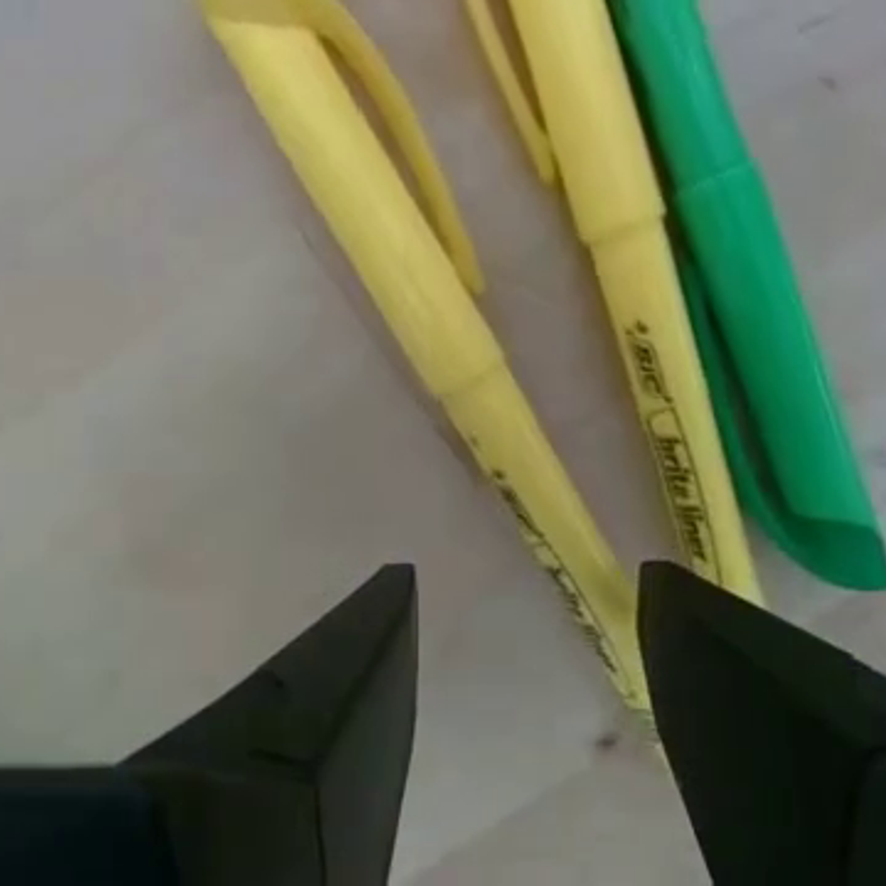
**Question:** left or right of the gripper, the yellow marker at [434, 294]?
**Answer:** Left.

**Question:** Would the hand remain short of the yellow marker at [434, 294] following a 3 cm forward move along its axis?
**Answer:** No.

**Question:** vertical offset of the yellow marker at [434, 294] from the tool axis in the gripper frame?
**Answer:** 3.8 cm up.

